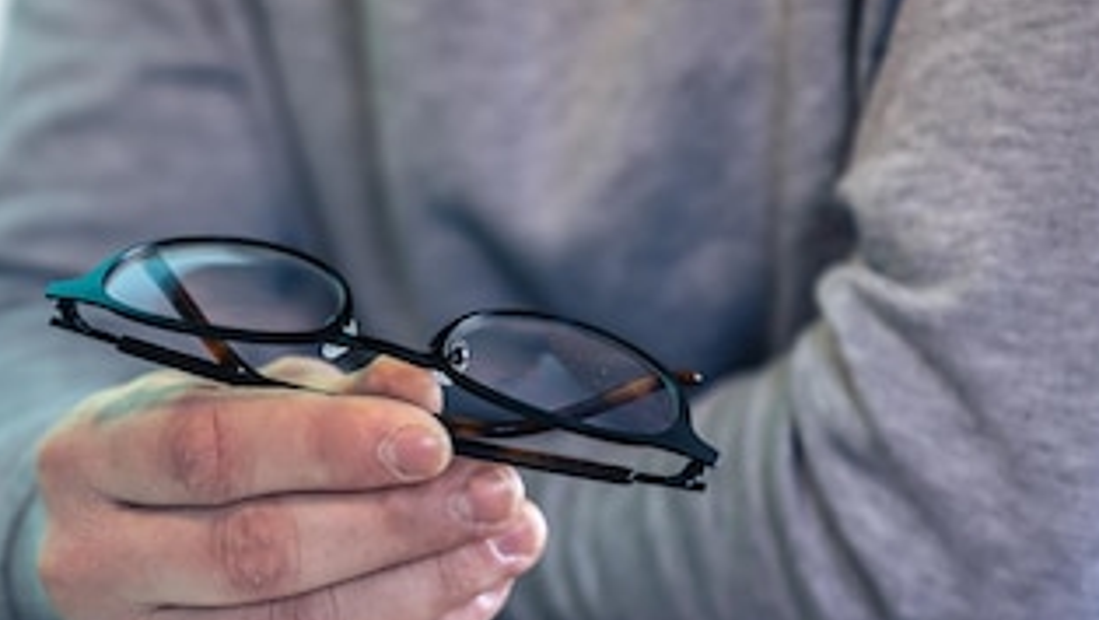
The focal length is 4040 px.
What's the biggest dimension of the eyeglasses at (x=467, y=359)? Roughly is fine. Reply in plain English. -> About 0.13 m.
